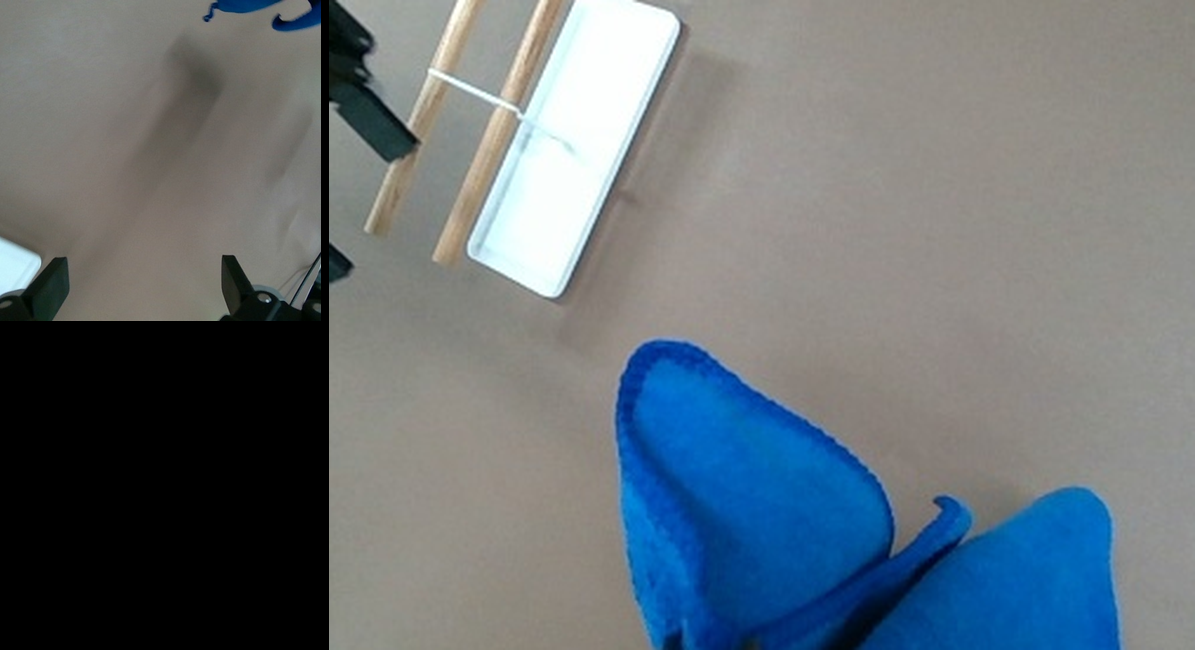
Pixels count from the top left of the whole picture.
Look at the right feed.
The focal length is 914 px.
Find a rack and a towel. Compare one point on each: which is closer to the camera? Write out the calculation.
Rack: at (570, 107), depth ≈ 74.4 cm
Towel: at (958, 615), depth ≈ 20.4 cm
Depths: 20.4 < 74.4
Closer to the camera: towel
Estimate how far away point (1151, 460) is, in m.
0.521
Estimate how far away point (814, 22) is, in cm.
66.2
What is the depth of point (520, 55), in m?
0.632
